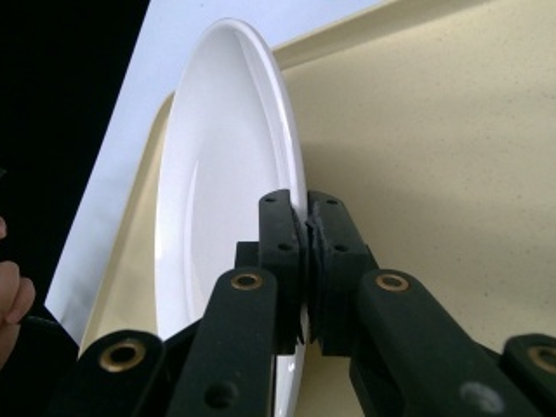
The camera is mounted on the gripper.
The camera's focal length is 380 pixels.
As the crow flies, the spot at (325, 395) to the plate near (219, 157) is 13.4 cm.
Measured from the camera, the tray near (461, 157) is 13.8 cm away.
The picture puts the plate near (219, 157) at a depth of 21.6 cm.
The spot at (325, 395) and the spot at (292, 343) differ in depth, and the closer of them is the spot at (292, 343).
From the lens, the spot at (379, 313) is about 6.4 cm away.
